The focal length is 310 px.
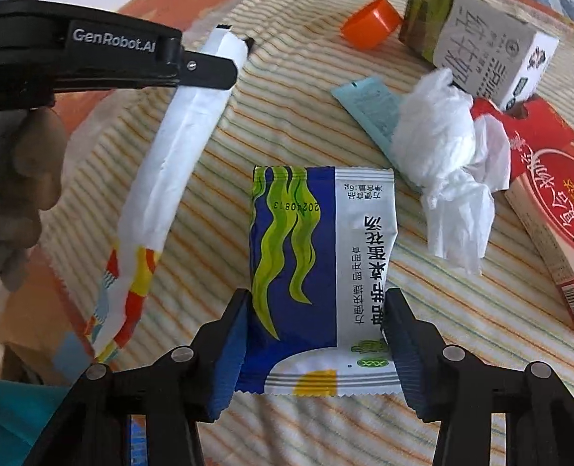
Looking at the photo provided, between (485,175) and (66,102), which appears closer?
(485,175)

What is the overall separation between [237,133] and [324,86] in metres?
0.067

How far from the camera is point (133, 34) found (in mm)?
70

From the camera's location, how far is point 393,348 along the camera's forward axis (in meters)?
0.094

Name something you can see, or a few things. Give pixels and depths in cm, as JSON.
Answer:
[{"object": "blue snack packet", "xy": [320, 274], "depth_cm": 10.8}, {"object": "milk carton", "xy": [484, 36], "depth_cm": 11.9}, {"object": "orange cap", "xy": [372, 23], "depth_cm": 16.9}]

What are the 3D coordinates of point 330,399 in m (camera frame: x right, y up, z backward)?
(0.018, -0.075, -0.121)

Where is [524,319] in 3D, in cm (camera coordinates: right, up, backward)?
(11.2, -4.4, -11.0)

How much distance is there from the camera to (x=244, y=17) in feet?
0.847

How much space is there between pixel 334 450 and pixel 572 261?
0.460 ft

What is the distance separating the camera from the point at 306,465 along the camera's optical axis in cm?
11.1

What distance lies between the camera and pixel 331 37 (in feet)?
0.697

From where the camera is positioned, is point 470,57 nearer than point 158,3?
Yes

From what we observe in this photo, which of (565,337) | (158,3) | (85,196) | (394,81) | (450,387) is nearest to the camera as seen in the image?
(450,387)

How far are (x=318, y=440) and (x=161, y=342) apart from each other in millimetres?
95

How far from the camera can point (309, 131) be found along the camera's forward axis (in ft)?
0.581

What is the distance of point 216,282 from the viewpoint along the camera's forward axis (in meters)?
0.154

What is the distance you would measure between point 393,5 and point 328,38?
0.094 meters

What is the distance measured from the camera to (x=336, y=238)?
108mm
